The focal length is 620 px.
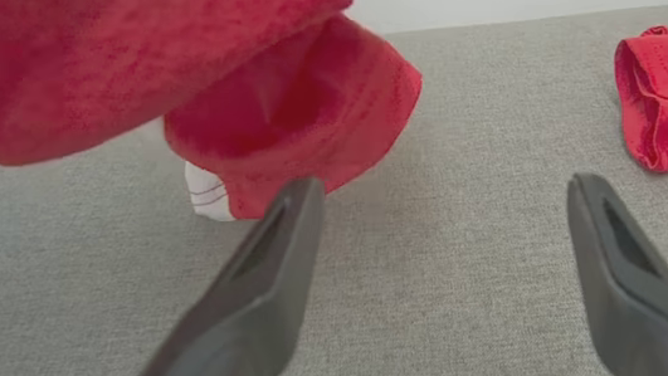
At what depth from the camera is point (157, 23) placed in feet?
0.52

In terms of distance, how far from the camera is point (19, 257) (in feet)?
1.00

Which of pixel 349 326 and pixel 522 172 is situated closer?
pixel 349 326

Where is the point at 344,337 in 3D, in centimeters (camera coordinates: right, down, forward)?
(0.4, 5.5, 23.1)

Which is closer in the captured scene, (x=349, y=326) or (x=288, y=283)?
(x=288, y=283)

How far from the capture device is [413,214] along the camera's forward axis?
27.3 cm

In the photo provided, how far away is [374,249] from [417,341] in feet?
0.17

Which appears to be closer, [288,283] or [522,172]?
[288,283]

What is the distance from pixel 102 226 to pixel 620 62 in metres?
0.27

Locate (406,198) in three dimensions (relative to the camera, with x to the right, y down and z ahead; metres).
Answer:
(0.034, 0.004, 0.283)

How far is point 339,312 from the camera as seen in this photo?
240 mm

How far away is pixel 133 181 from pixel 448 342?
0.19 m

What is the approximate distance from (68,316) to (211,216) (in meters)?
0.07

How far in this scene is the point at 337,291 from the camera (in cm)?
24.9

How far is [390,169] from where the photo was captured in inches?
11.89

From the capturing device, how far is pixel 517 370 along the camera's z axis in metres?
0.20

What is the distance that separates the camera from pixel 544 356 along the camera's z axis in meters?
0.21

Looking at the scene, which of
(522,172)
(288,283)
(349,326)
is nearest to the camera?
(288,283)

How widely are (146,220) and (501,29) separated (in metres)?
0.29

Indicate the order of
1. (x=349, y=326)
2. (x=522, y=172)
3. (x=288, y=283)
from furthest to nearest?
(x=522, y=172)
(x=349, y=326)
(x=288, y=283)

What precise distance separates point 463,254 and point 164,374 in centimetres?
18.7

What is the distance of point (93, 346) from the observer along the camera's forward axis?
0.25 meters

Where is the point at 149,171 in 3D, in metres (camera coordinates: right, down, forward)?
(-0.092, -0.009, 0.342)
